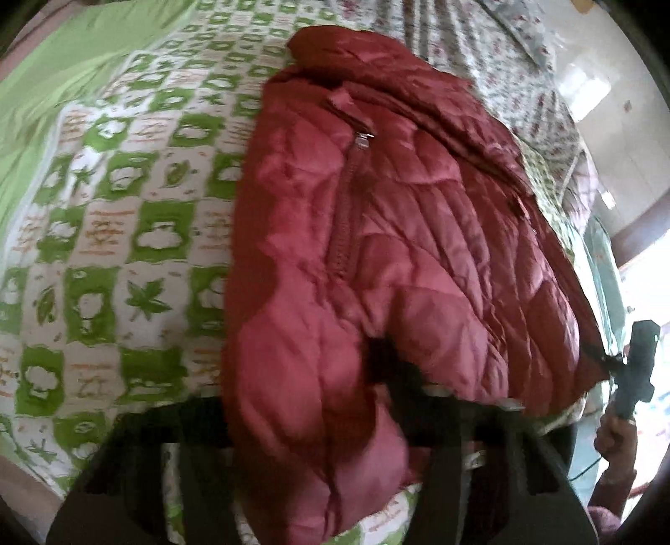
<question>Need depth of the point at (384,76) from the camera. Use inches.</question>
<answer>about 8.2 inches</answer>
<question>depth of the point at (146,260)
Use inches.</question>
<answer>about 4.8 inches</answer>
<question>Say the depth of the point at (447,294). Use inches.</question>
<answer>about 6.1 inches</answer>
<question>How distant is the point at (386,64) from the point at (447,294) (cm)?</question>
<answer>about 26.9 centimeters</answer>
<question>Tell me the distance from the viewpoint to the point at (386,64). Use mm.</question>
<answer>about 223 millimeters</answer>
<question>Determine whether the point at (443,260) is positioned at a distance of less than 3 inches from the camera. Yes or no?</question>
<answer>no</answer>
